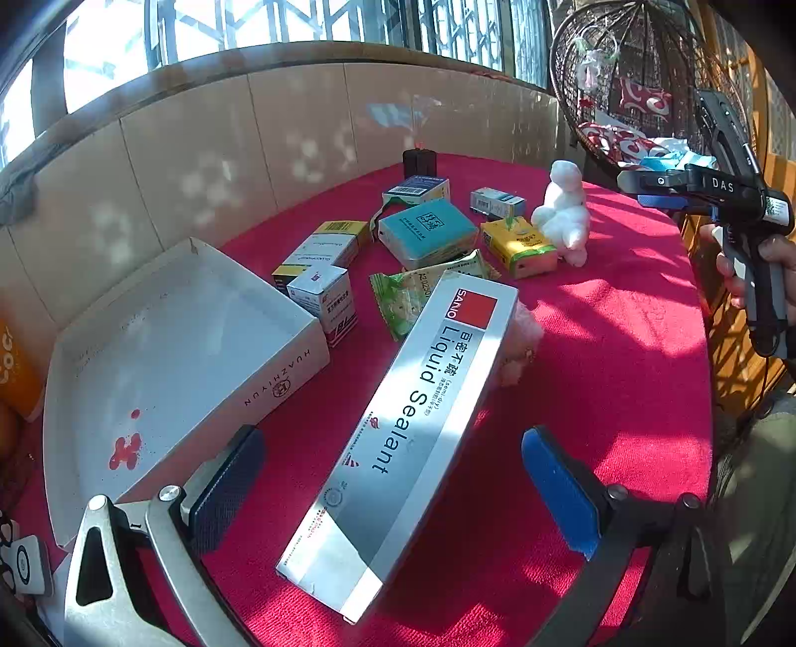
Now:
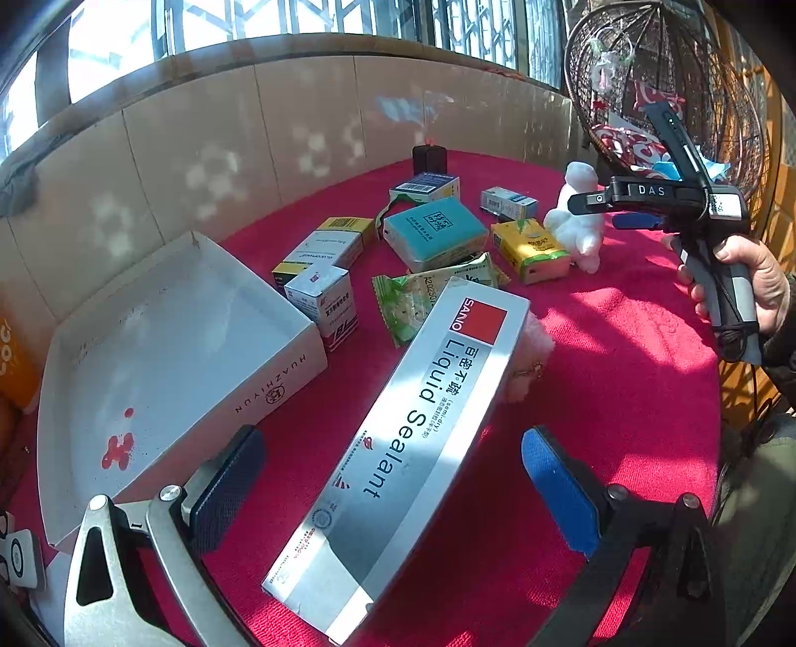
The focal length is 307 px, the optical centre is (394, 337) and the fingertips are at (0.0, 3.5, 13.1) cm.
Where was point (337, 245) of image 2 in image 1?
[333, 247]
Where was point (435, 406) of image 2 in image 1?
[435, 386]
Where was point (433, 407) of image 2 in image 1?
[433, 387]
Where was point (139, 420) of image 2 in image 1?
[145, 420]
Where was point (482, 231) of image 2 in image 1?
[472, 229]
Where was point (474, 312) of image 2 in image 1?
[467, 301]
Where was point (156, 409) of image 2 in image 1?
[162, 409]
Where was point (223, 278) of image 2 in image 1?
[225, 281]
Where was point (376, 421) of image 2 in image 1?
[380, 402]
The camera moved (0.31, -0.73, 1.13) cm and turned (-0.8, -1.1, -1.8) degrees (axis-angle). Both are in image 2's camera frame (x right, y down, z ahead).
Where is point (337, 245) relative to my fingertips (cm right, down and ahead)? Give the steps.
In image 1: (333, 247)
Lens distortion: small
With the camera's turn undone = (333, 247) rotated by (0.8, 1.1, 1.8) degrees = (342, 241)
Shift in x = 342 - 337 = 5 px, too small to triangulate
Estimated depth ~ 27.9 cm
Right of the camera ~ -5.4 cm
Down from the camera ~ -8.7 cm
From the fingertips = (right, down, depth) - fingertips = (-5.4, -8.7, 27.9) - (0.0, 3.5, 13.1) = (-5.4, -12.2, 14.8) cm
Between the fingers? no
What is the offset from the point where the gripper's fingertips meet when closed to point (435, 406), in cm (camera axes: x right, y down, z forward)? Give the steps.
In image 1: (435, 386)
Lens distortion: small
With the camera's turn undone = (435, 386) rotated by (0.8, 1.1, 1.8) degrees = (439, 383)
Shift in y = 383 - 406 = -23 px
Pixels from centre = 383 - 337 = 46 px
Depth = (focal length * move down - pixels from centre * move ahead) / shift = (307 * (-0.73) - 46 * 1.13) / (-23) = (-224.11 - 51.98) / (-23) = -276.09 / (-23) = 12.0 cm
Right of the camera = (x - centre x) * depth / focal length = (435 - 394) * 12.0 / 307 = 1.6 cm
Down from the camera = (y - centre y) * depth / focal length = (406 - 337) * 12.0 / 307 = 2.7 cm
From the fingertips = (right, down, depth) - fingertips = (1.6, 2.7, 12.0) - (0.0, 3.5, 13.1) = (1.6, -0.8, -1.1) cm
Between the fingers? yes
